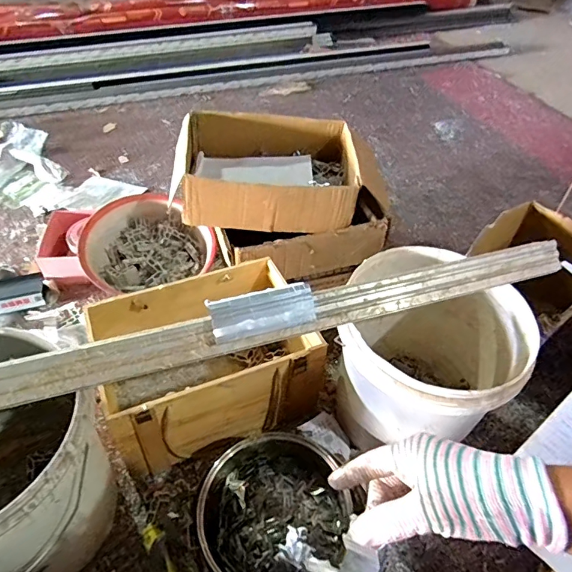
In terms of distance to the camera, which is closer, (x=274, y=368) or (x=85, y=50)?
(x=274, y=368)

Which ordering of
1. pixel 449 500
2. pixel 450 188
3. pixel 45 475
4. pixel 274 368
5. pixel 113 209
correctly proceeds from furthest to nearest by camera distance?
pixel 450 188 > pixel 113 209 > pixel 274 368 > pixel 45 475 > pixel 449 500

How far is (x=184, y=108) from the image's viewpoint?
2.017m

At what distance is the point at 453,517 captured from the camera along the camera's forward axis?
30.5cm

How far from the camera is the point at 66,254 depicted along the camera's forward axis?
113.6 cm

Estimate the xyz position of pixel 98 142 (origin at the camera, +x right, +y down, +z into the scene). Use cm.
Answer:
(-71.4, -54.5, 172.6)

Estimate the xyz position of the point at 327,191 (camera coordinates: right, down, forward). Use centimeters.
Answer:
(8.8, -20.0, 96.7)

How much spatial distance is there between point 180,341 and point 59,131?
60.15 inches

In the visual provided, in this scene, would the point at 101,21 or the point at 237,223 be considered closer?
the point at 237,223

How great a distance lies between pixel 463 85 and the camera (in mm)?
2236

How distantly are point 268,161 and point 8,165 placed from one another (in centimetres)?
100.1

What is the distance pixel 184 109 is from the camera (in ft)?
6.614

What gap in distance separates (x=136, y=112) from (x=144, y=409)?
5.186ft

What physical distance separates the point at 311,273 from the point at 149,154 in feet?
2.948

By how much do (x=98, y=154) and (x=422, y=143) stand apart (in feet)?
4.027

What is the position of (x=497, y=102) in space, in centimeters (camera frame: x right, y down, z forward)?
(97.6, -84.9, 211.3)

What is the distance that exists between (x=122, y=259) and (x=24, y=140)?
0.952m

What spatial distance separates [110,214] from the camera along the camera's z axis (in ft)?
3.701

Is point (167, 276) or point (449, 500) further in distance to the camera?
point (167, 276)

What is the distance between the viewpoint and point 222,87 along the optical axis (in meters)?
2.097

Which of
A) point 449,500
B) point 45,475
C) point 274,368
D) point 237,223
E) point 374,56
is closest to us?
point 449,500

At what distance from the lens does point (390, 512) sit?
326 mm

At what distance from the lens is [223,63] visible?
2.260 metres
